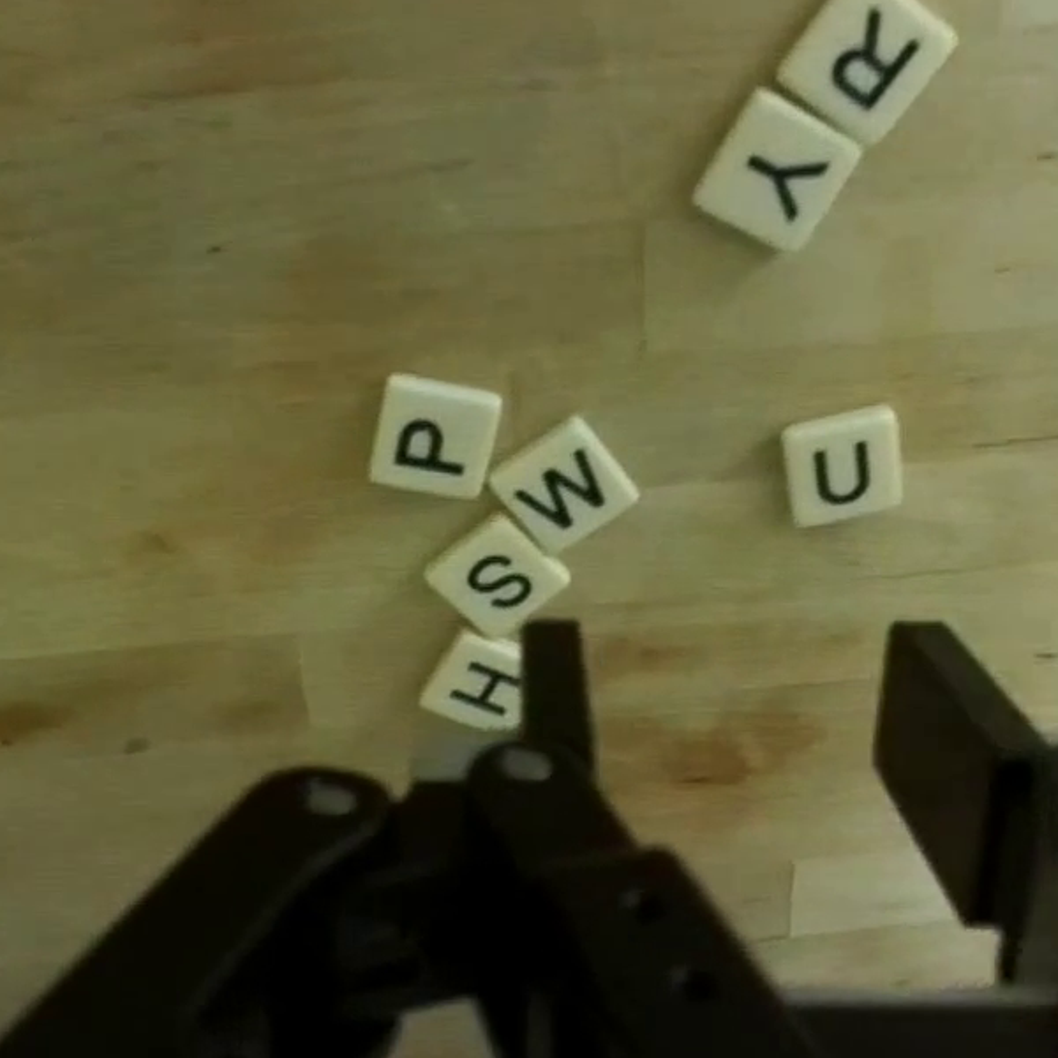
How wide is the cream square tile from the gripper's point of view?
1.9cm
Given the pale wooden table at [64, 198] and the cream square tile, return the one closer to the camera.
the pale wooden table
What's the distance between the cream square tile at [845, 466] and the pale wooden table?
13.0cm
